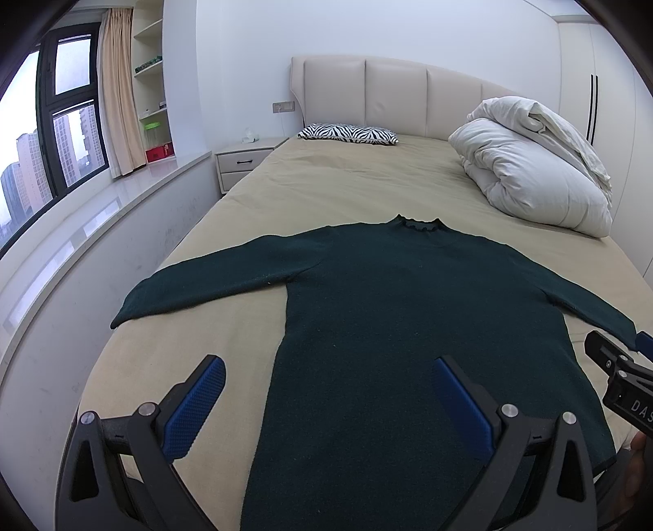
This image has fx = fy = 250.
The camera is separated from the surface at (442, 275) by 405 mm.
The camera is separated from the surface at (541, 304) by 340 mm.
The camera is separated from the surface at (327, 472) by 189 mm.
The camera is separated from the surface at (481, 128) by 662 mm.
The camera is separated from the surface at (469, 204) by 670 mm.
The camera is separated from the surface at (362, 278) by 397 mm.
